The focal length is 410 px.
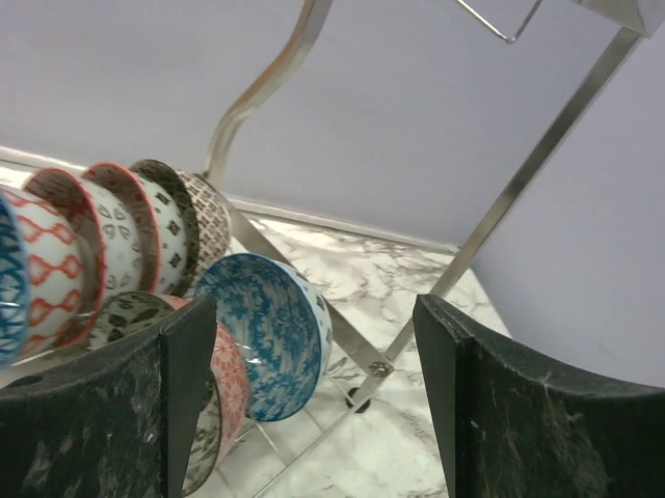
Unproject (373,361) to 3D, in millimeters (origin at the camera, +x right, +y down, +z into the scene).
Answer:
(33, 93, 343)

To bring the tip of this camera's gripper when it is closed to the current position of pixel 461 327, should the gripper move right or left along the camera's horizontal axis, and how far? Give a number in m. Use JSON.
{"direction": "right", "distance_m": 0.040}

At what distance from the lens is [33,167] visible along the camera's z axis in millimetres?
452

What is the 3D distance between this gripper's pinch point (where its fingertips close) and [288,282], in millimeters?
162

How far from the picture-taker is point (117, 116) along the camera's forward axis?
46.3 centimetres

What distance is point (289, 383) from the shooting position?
306mm

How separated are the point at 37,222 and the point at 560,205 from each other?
0.60m

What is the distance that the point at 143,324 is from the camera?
26.4 cm

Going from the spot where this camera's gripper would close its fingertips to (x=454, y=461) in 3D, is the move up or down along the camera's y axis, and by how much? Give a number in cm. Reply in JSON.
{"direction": "down", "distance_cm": 3.6}

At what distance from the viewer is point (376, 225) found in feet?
2.12

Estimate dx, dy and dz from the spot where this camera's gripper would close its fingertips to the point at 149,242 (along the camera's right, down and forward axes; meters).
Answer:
(-0.117, -0.024, 0.122)

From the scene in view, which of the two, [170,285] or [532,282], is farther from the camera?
[532,282]

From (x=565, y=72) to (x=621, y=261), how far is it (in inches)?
10.03

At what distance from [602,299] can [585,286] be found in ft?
0.09

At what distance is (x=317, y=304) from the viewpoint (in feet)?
0.86

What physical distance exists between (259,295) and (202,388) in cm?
19.6

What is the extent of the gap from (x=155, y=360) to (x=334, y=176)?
0.49 m

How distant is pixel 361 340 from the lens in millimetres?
345

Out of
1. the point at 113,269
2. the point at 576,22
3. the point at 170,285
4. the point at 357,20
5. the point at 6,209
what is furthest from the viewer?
the point at 576,22

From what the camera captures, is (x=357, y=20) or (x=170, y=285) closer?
(x=170, y=285)

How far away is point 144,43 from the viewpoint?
1.380 feet

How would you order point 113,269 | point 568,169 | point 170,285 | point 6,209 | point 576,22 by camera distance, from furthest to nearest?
point 568,169 > point 576,22 > point 170,285 > point 113,269 > point 6,209

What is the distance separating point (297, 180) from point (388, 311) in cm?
21.7

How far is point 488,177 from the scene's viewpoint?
62.6 centimetres

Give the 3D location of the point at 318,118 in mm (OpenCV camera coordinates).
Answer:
(-20, -165, 511)

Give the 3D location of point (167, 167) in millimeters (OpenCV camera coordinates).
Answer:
(-123, -62, 301)

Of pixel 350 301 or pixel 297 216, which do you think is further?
pixel 297 216
